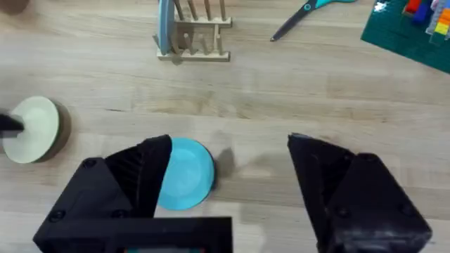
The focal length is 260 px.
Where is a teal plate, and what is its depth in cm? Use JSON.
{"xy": [184, 173], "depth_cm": 41.5}
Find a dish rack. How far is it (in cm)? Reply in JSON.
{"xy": [197, 35], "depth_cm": 46.5}
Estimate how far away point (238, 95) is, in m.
0.444
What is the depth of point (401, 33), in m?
0.451
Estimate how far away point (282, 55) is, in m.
0.456
